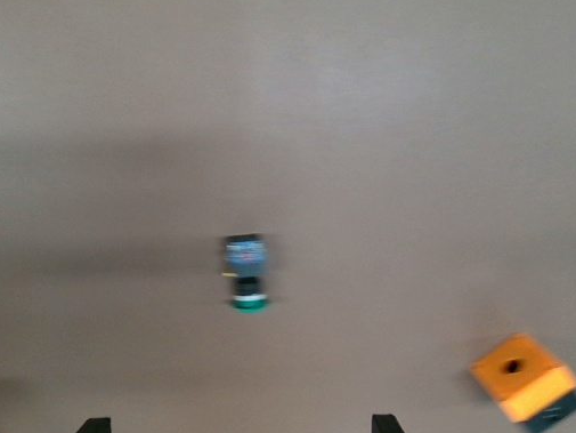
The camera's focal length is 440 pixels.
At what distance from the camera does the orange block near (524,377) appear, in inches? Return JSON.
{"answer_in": 18.7}

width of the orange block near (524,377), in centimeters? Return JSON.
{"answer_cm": 7.9}

